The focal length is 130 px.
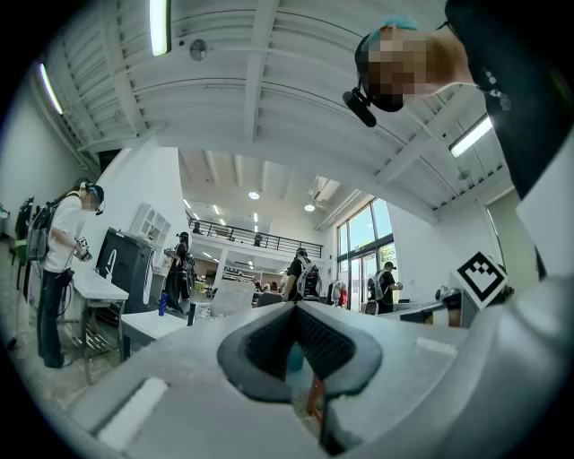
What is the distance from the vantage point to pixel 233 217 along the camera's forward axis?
24.121ft

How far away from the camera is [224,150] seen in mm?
1452

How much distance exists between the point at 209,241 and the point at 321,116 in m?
6.731

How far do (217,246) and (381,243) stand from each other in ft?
22.579

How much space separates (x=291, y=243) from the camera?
718.1cm

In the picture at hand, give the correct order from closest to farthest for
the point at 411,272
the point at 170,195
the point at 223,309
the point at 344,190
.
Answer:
the point at 223,309 → the point at 411,272 → the point at 170,195 → the point at 344,190

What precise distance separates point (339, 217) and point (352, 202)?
1089 mm

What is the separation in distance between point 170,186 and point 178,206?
0.742 metres

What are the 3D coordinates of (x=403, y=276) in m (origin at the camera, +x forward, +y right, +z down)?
(2.691, 2.792, 1.085)

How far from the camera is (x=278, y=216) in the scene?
7.506 meters

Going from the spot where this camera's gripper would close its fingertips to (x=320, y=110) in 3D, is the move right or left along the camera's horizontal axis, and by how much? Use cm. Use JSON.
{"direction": "right", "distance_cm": 31.9}

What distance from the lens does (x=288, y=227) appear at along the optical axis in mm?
7495

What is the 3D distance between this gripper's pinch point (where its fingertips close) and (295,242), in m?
7.210

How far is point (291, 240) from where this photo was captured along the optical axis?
7.229m

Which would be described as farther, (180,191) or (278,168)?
(278,168)

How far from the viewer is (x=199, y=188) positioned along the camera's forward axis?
6812 mm

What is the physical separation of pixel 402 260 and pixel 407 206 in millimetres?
1709

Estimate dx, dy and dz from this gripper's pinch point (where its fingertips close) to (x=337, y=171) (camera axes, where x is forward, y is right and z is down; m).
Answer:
(1.486, 0.598, -0.843)

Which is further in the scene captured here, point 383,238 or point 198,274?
point 198,274

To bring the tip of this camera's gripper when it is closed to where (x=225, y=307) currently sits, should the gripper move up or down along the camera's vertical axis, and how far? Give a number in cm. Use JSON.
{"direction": "down", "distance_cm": 78.8}

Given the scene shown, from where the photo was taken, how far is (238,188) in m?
7.295

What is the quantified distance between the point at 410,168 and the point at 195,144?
2.996m

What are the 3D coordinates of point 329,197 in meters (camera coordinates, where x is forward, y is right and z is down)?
(5.988, 1.805, -1.632)

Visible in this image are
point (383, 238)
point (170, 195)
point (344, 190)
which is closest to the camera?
point (170, 195)

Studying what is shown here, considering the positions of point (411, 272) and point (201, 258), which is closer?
point (411, 272)

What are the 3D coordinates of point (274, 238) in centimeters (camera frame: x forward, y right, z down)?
(720.4, -83.8, 27.7)

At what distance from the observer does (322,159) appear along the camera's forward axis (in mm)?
1592
